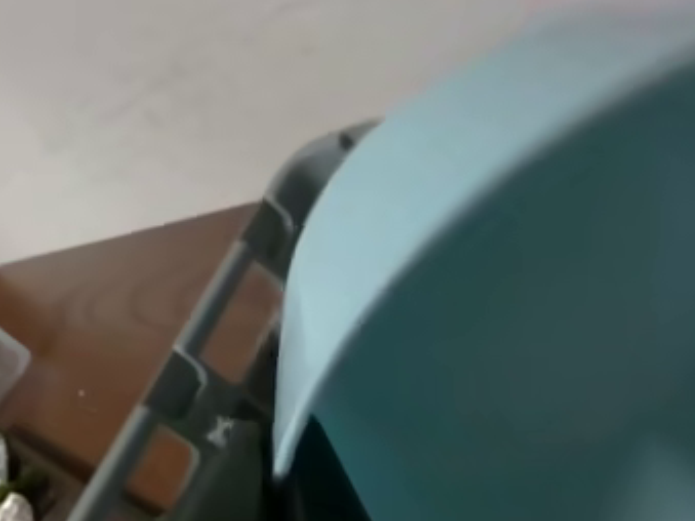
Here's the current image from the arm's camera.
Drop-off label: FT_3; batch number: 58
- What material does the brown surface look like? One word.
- Wood
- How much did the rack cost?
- I can't tell the rack's price from a photo.
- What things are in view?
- Pale-blue bowl-like object, grey rack, brown wooden surface, pale wall
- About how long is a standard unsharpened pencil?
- A standard unsharpened pencil is about 19 cm long.
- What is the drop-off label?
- FT_3
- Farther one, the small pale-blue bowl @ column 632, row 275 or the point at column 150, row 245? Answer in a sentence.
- Of the small pale-blue bowl @ column 632, row 275 and the point at column 150, row 245, the one sitting further away is the point at column 150, row 245.
